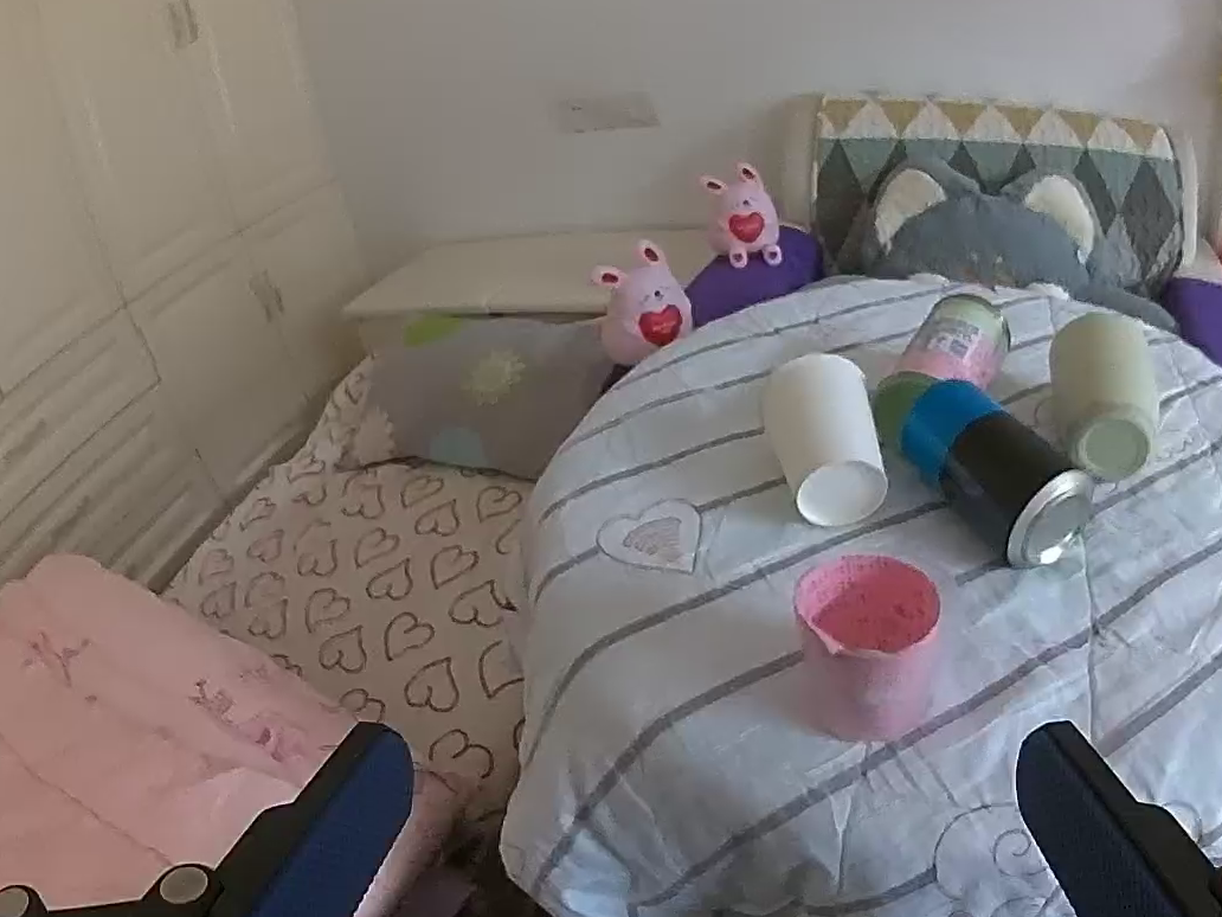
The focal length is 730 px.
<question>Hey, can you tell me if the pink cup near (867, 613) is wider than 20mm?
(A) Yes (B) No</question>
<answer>A</answer>
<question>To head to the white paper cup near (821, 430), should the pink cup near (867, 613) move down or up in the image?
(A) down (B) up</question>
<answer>B</answer>
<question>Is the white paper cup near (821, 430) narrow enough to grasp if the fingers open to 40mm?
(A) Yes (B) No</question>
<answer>B</answer>
